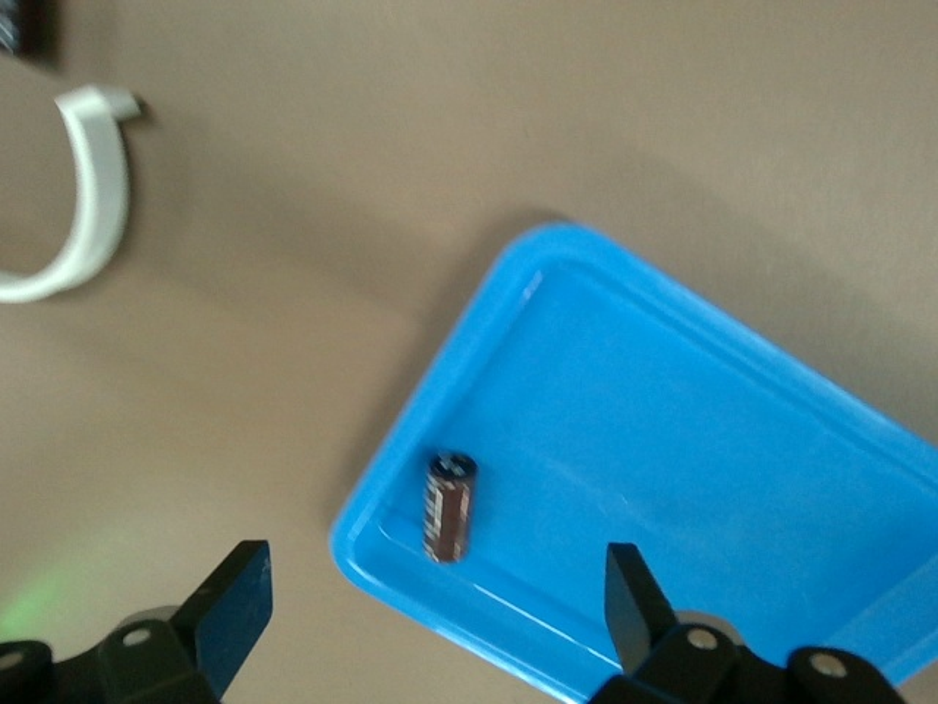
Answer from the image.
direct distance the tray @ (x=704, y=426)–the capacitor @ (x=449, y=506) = 15.1 cm.
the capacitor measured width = 2.8 cm.
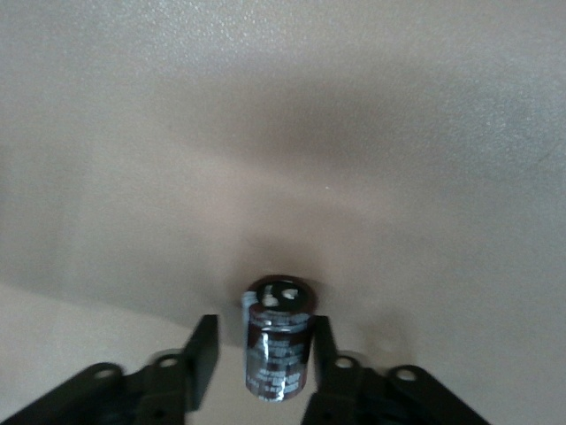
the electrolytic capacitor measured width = 2.8 cm.
